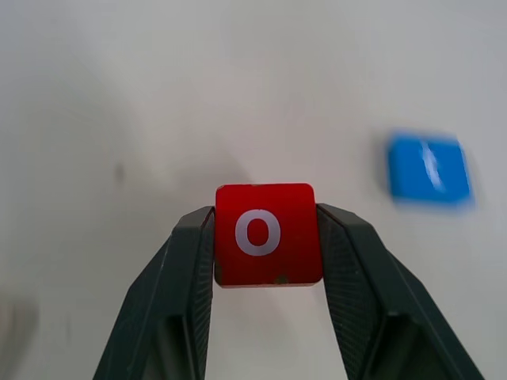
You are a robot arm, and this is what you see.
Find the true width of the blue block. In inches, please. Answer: To fit around the blue block, the fingers should spread 1.4in.
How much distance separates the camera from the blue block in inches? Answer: The depth of the blue block is 5.7in.
